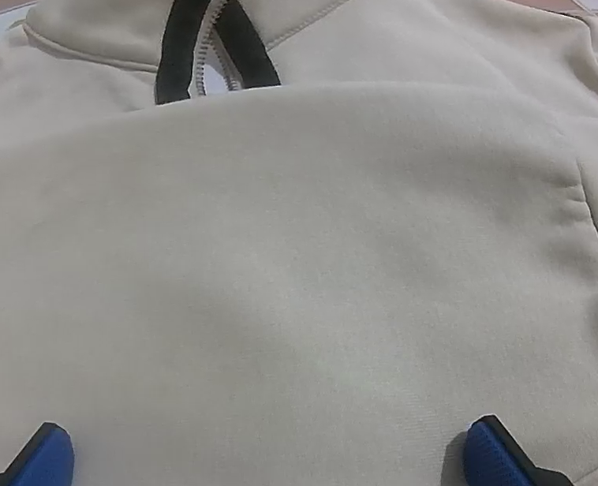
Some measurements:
Report the point-to-point distance between the cream jacket at pixel (233, 282) and pixel (334, 181). Measure in inches.
Answer:
It comes to 1.8 inches.
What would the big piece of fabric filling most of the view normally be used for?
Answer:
It is a garment, normally worn on the upper body to keep someone warm.
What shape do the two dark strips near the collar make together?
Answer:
They make an upside-down V shape, spreading apart towards the bottom.
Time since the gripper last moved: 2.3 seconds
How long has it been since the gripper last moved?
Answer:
It has been 2.3 seconds since the gripper last moved.
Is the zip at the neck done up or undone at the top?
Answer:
It is undone at the top, with its two sides spread apart.
